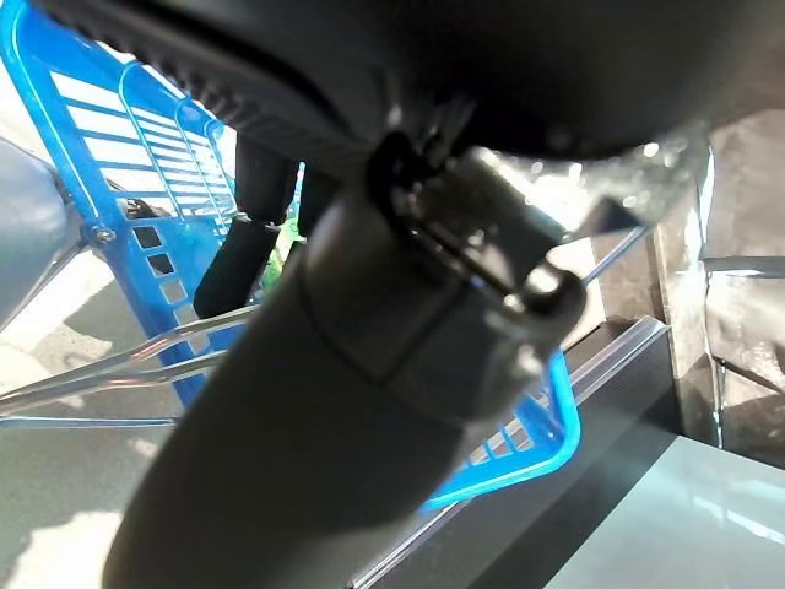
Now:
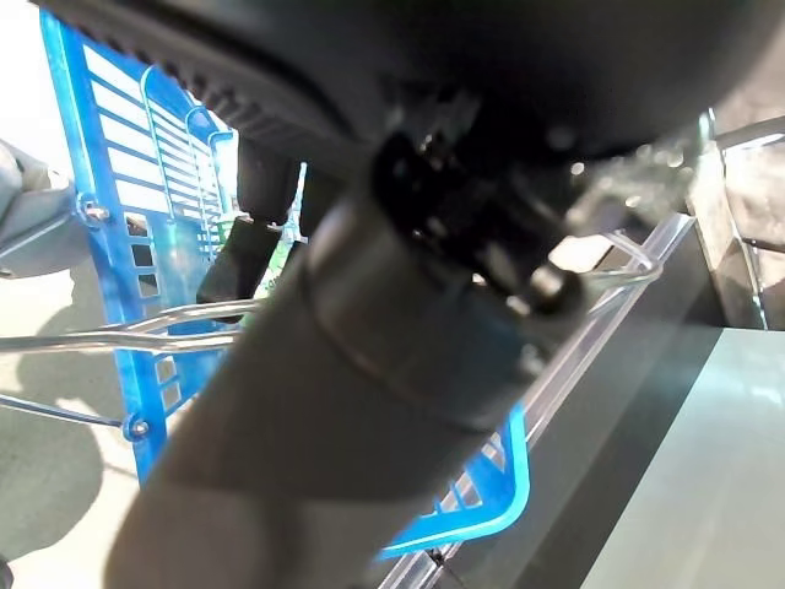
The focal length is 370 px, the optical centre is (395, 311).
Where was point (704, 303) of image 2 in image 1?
[663, 407]
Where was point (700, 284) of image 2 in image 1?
[663, 388]
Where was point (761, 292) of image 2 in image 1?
[721, 410]
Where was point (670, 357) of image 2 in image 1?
[619, 450]
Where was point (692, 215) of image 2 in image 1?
[667, 323]
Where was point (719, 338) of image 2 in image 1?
[672, 443]
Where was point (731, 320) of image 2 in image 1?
[687, 430]
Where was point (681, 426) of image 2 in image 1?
[616, 519]
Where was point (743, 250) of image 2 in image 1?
[712, 367]
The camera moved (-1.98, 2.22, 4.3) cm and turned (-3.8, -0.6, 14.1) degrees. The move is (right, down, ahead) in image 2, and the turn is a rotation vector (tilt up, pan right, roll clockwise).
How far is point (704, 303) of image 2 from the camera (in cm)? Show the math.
Match in image 1: (663, 407)
Lens distortion: small
Without the rotation = (663, 407) rotated by (3.8, 0.6, -14.1) degrees = (679, 314)
Disparity in x = 679 − 704 = -25 px
Pixels from centre = 679 − 395 = 284 px
Depth = (focal length × move right − pixels from centre × move ahead) / disparity = (370 × (-1.98) − 284 × 4.3) / (-25) = (-732.6 − 1221.2) / (-25) = -1953.8 / (-25) = 78.2 cm
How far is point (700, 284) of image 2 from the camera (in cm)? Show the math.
Match in image 1: (663, 388)
Lens distortion: small
Without the rotation = (663, 388) rotated by (3.8, 0.6, -14.1) degrees = (675, 296)
Disparity in x = 675 − 700 = -25 px
Pixels from centre = 675 − 395 = 280 px
Depth = (focal length × move right − pixels from centre × move ahead) / disparity = (370 × (-1.98) − 280 × 4.3) / (-25) = (-732.6 − 1204) / (-25) = -1936.6 / (-25) = 77.5 cm
